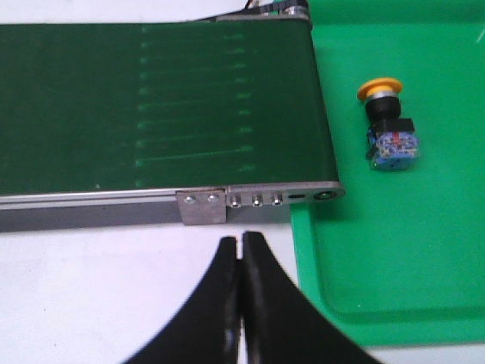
Measured against the claw, the button lies right.
Lining my fingers up with the green conveyor belt takes a sideways move of 77 millimeters left.
The gap between the jaw tips and the green tray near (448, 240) is about 276 millimeters.
